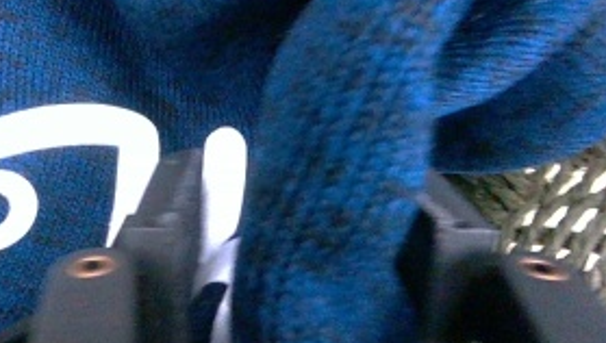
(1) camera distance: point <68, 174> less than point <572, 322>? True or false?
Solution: false
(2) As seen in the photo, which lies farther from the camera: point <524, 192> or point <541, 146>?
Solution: point <524, 192>
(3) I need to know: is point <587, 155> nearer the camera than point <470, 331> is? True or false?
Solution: false
